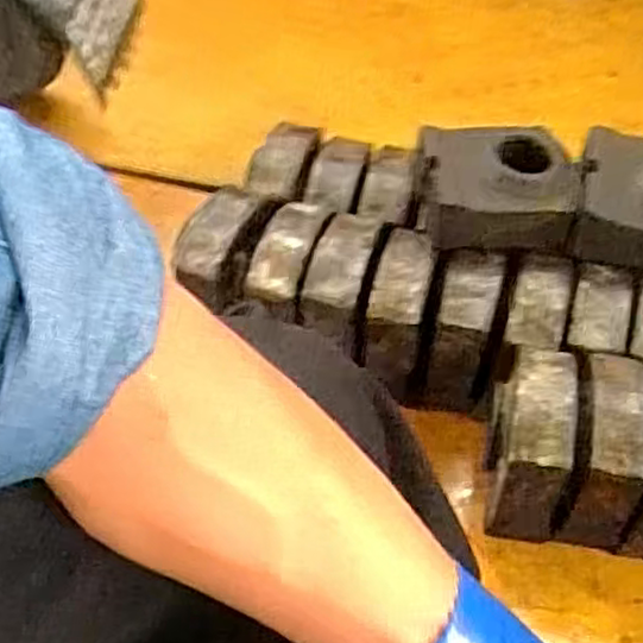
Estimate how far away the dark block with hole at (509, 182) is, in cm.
101.1
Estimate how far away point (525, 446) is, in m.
0.869
